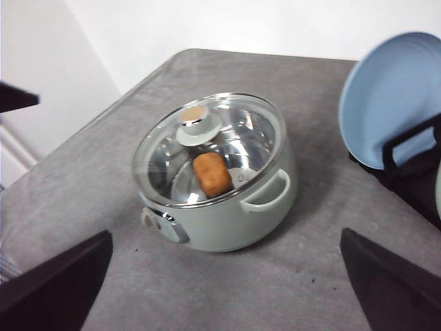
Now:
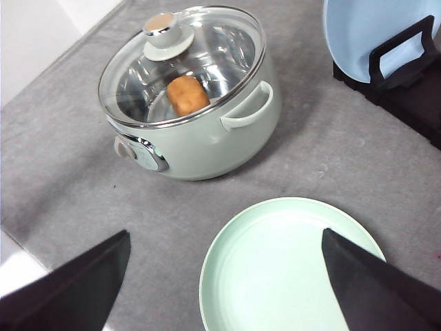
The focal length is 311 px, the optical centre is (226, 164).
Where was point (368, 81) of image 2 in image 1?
[382, 168]
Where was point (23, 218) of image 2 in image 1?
hidden
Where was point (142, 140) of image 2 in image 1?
[167, 216]
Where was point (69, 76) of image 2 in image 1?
[105, 135]
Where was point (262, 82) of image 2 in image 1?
[280, 170]
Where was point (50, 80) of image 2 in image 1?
[87, 138]
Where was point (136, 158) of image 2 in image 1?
[159, 228]
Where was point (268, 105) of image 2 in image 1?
[285, 194]
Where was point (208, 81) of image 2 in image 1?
[230, 155]
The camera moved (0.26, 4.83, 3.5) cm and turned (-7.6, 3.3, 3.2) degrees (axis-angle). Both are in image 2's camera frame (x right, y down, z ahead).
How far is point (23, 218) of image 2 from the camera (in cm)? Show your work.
Match in image 1: hidden, so can't triangulate
Depth by eye ≈ 53.1 cm
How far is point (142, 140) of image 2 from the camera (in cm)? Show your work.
Match in image 1: (167, 216)
Lens distortion: small
Corrected for the turn = (167, 216) rotated by (7.6, -3.3, -3.2) degrees = (151, 178)
Parallax in y = 178 − 140 = 38 px
Pixels from centre = 178 − 164 = 14 px
Depth = (focal length × move down − pixels from centre × move ahead) ÷ parallax = (311 × 4.83 − 14 × 3.5) ÷ 38 = (1502.13 − 49) ÷ 38 = 1453.13 ÷ 38 = 38.2 cm
